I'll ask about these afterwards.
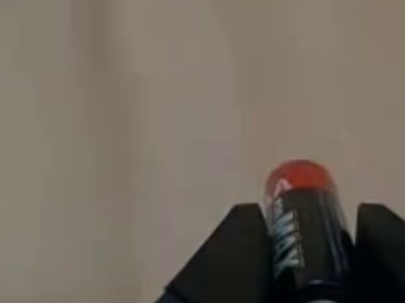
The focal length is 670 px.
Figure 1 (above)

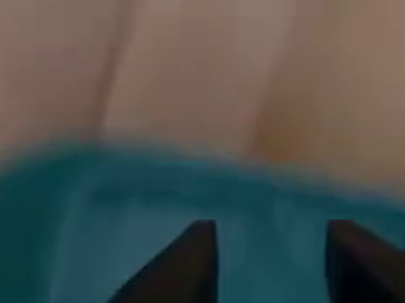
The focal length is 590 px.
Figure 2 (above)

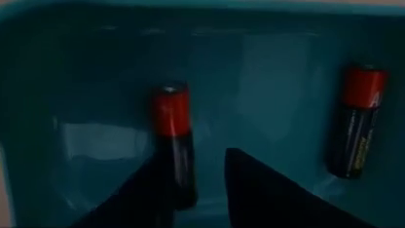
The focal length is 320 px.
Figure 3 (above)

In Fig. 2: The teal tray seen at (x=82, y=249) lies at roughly 19.3 centimetres from the camera.
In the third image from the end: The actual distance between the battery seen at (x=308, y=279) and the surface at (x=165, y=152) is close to 17.6 centimetres.
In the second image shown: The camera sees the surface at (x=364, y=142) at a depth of 19.0 centimetres.
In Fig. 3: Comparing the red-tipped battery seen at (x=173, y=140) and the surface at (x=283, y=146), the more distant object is the surface at (x=283, y=146).
